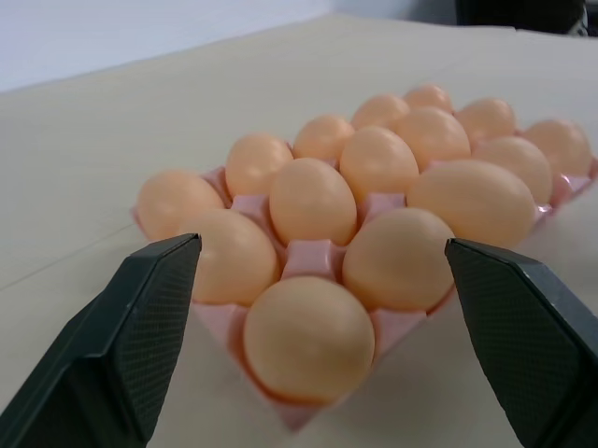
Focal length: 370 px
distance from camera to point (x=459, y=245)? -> About 9.7 cm from the camera.
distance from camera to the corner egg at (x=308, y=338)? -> About 10.6 cm from the camera.
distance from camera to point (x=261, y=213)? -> About 16.5 cm from the camera.
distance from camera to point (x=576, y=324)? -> About 6.1 cm from the camera.
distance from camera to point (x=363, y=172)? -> About 17.1 cm from the camera.
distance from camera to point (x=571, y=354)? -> About 5.9 cm from the camera.
